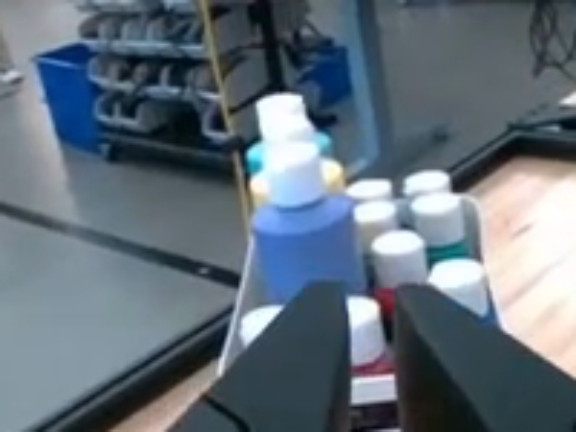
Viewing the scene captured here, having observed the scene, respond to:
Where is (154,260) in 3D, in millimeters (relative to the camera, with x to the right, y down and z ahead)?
(-413, 134, 2879)

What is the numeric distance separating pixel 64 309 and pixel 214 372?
2186mm

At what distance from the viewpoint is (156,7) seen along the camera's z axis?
10.855 feet

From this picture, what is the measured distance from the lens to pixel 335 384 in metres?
0.081

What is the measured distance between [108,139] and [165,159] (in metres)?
0.294

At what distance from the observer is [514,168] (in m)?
0.815

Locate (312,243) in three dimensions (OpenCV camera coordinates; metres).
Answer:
(0.011, 0.012, 0.429)

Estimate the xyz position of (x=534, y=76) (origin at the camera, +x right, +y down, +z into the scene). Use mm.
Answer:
(994, -568, 3754)

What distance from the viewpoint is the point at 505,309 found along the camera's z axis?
0.600 meters

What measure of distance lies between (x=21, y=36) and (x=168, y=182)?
80.03 inches

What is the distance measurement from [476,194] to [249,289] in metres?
0.342

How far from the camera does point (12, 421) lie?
218.8 cm

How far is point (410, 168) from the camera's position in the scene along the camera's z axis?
3.145 meters

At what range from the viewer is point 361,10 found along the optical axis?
120.55 inches

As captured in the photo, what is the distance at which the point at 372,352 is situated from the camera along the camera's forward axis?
420 mm

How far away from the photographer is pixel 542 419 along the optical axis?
0.072 meters
